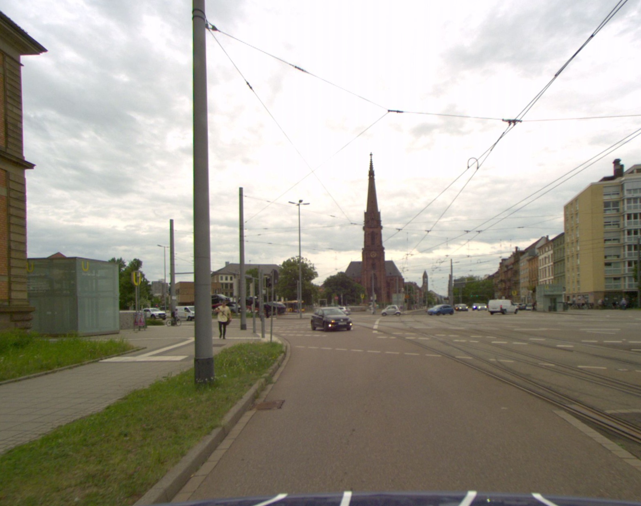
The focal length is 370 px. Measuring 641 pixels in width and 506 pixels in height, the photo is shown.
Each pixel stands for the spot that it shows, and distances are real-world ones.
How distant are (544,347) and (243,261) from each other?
2085cm

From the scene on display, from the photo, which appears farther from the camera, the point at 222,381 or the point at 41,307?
the point at 41,307

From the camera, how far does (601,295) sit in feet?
202

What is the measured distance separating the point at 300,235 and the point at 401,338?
3206 centimetres

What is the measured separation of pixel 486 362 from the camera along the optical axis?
29.3 feet

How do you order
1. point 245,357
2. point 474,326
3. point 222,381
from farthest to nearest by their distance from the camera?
point 474,326, point 245,357, point 222,381

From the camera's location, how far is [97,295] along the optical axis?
69.5ft

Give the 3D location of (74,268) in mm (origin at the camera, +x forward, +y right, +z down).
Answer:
(20208, -12588, 960)

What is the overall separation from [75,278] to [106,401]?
16.5m

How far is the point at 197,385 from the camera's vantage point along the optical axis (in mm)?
6204

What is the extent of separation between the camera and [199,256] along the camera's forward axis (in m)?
6.57

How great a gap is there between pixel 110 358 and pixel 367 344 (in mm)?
8501

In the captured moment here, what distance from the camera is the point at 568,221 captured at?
77516 millimetres

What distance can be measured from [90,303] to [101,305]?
72cm

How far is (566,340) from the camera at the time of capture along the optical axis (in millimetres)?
13161

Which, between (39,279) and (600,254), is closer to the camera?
(39,279)

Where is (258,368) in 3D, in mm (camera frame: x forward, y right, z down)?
(8594, -1457, 2783)

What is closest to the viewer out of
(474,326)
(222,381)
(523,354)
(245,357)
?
(222,381)

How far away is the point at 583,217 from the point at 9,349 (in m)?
83.5

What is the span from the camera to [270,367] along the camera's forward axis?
8463 mm

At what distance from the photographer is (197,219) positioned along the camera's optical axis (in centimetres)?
667

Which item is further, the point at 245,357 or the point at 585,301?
the point at 585,301

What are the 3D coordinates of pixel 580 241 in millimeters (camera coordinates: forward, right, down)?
(69549, 51379, -2255)
